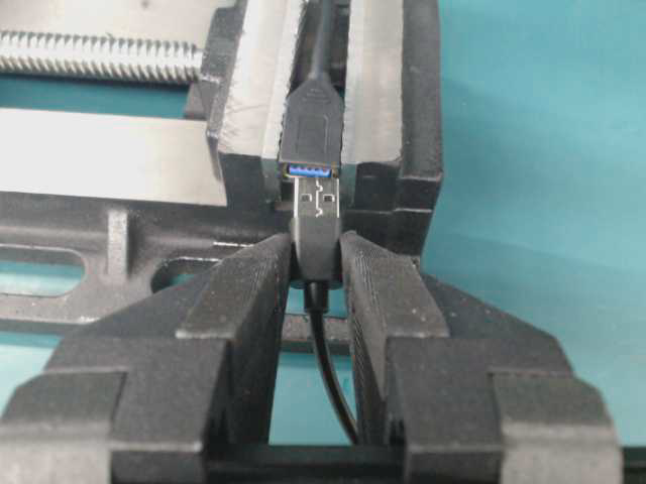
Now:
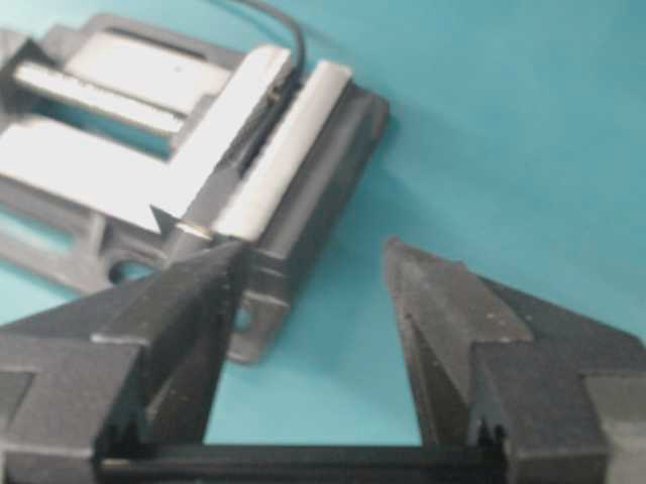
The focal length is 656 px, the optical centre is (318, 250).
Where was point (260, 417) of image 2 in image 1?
hidden
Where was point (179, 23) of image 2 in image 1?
out of view
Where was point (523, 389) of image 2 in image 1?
on the gripper
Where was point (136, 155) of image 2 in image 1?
[137, 123]
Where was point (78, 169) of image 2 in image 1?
[58, 161]
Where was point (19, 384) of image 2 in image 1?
on the gripper
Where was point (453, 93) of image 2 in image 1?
out of view
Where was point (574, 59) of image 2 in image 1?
out of view
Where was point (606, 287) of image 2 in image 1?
out of view
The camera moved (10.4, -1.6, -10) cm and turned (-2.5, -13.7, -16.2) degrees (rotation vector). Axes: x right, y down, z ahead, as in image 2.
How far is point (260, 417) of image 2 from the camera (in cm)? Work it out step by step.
Same point in image 1: hidden, so can't triangulate
Estimated depth ≈ 29.9 cm
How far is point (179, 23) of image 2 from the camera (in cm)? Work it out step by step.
Same point in image 1: out of view, so can't triangulate
Estimated depth ≈ 42.0 cm
